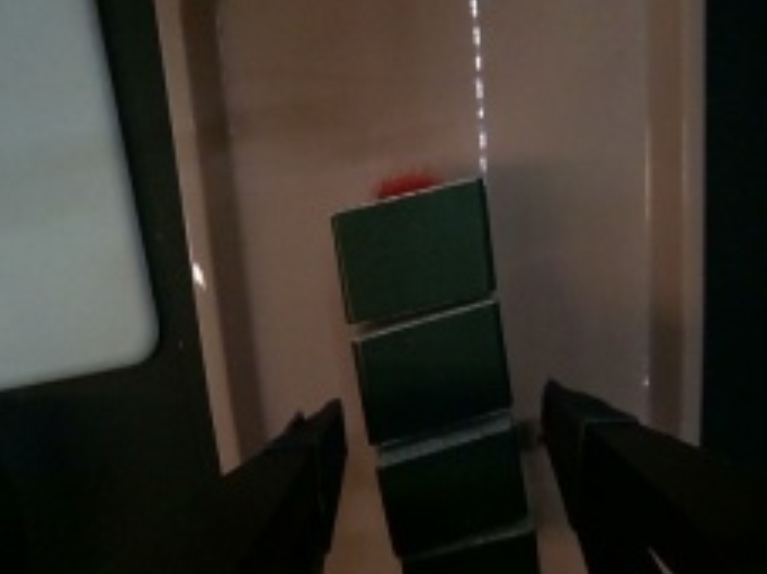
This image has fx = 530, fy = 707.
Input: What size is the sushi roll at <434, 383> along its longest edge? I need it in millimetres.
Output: 39
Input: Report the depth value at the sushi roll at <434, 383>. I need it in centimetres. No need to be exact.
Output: 14
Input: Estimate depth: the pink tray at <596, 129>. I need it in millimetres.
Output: 170
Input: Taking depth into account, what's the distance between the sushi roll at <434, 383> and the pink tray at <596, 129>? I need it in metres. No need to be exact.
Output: 0.08
